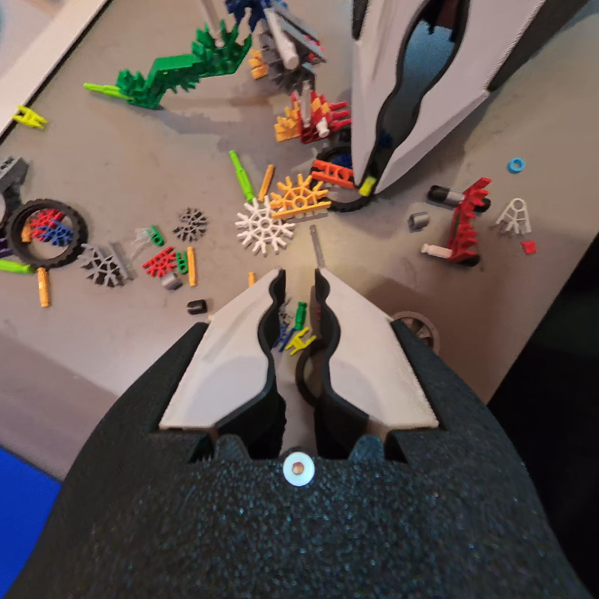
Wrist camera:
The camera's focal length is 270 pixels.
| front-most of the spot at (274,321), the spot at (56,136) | the spot at (274,321) |
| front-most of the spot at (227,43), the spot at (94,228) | the spot at (227,43) |
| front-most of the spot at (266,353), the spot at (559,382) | the spot at (266,353) |
